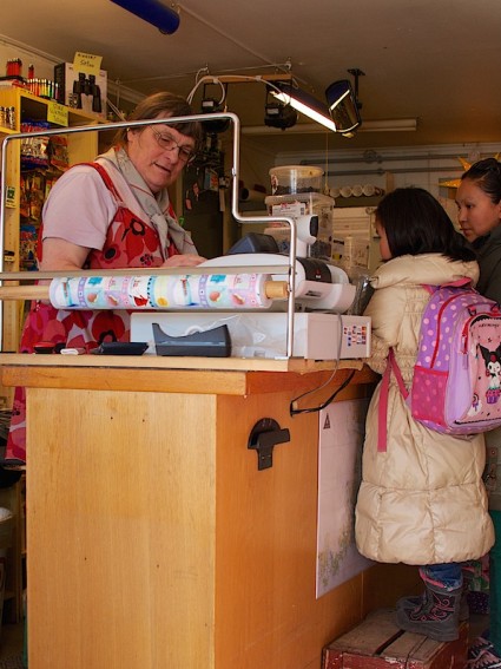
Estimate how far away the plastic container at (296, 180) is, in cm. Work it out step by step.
Edges: (270, 181), (324, 177)
Actual size ≈ 17.9 cm
Apparent size = √((324 − 270)² + (181 − 177)²) = 54 px
Focal length ≈ 820 px
Depth = focal length × actual size / apparent size = 820 × 17.9 / 54 = 271.8 cm
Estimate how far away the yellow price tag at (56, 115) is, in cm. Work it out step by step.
Edges: (58, 103), (58, 125)
Actual size ≈ 11.7 cm
Apparent size = 125 − 103 = 22 px
Depth = focal length × actual size / apparent size = 820 × 11.7 / 22 = 436.1 cm
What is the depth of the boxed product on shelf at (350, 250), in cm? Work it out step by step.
Edges: (331, 252), (369, 252)
Actual size ≈ 21.8 cm
Apparent size = 369 − 331 = 38 px
Depth = focal length × actual size / apparent size = 820 × 21.8 / 38 = 470.4 cm
